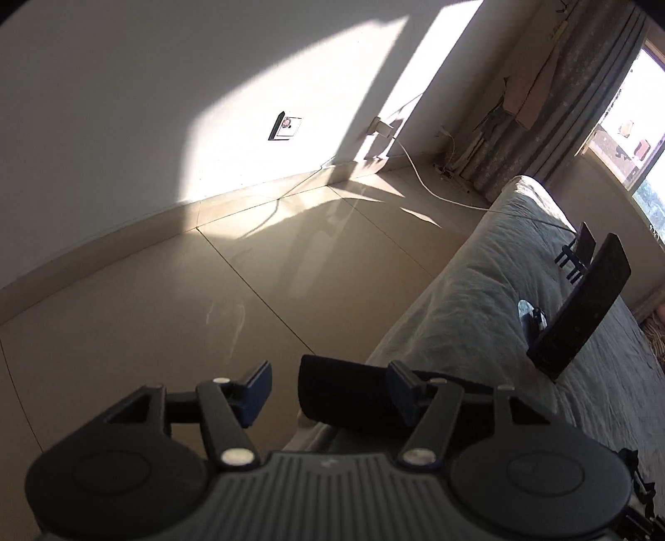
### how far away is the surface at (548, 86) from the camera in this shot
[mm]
approx. 1312 mm

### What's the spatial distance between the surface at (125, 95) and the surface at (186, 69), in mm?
approx. 123 mm

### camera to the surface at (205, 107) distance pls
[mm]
approx. 518 mm

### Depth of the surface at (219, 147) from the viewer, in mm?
approx. 640 mm

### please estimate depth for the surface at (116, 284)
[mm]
approx. 582 mm

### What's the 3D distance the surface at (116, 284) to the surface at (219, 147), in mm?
approx. 393 mm

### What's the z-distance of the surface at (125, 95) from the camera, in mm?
approx. 360 mm

